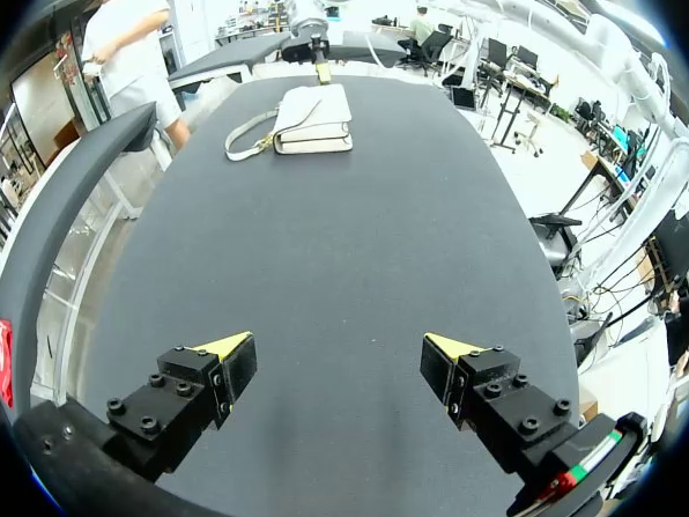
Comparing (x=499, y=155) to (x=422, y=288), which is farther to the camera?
(x=499, y=155)

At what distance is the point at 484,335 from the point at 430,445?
141 millimetres

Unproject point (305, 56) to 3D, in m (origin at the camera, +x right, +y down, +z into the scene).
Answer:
(-0.087, -0.476, 0.425)

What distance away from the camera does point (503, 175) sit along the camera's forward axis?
0.41 meters

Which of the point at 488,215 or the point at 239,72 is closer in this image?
the point at 488,215

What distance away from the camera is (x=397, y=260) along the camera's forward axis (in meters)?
0.30

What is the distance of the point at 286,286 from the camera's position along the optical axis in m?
0.28

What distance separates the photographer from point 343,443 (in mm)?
188

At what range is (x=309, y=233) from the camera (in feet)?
1.04

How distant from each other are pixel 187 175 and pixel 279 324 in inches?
13.99

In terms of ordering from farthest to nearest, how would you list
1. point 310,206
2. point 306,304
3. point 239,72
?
point 239,72 → point 310,206 → point 306,304

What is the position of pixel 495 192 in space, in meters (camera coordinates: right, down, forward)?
(0.282, -0.121, 0.382)

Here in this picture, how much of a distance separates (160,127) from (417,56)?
435.1 cm

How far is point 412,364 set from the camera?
23.2cm

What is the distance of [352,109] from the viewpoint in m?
0.52

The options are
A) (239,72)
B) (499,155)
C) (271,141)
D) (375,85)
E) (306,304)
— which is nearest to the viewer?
(306,304)

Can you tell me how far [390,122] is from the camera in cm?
49.2

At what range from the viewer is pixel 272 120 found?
0.49 metres

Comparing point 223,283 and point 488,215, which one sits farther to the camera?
point 488,215

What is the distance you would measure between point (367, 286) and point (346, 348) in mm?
76

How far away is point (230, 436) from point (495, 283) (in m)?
0.36

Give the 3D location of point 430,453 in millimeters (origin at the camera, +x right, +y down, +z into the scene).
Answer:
(89, 199, 179)

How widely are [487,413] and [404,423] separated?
18.8 cm
